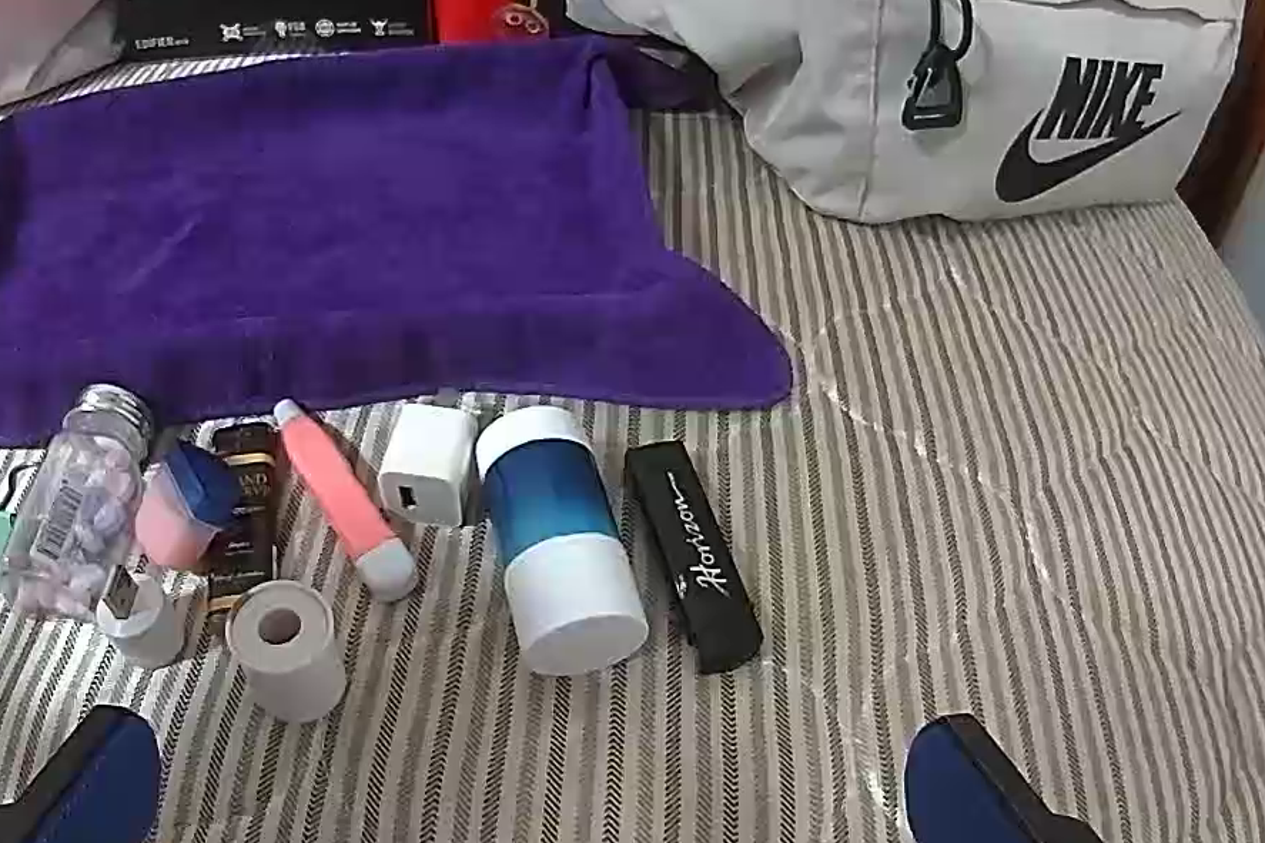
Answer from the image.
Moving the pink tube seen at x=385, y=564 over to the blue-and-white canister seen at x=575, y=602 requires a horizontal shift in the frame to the right.
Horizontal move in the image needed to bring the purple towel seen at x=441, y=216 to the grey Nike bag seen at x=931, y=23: right.
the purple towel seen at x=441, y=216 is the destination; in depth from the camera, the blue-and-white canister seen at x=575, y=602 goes farther
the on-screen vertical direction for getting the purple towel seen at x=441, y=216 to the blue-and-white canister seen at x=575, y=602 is down
